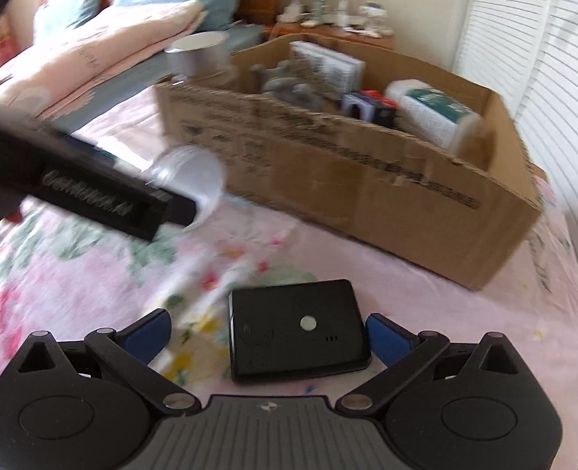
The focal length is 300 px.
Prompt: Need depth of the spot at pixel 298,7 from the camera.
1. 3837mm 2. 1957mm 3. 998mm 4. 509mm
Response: 3

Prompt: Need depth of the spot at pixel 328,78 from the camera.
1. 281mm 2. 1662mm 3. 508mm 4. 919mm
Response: 1

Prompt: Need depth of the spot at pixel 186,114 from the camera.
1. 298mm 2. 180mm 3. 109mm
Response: 2

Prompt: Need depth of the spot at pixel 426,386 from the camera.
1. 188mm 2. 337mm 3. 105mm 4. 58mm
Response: 4

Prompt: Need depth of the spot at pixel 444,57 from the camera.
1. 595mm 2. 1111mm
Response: 2

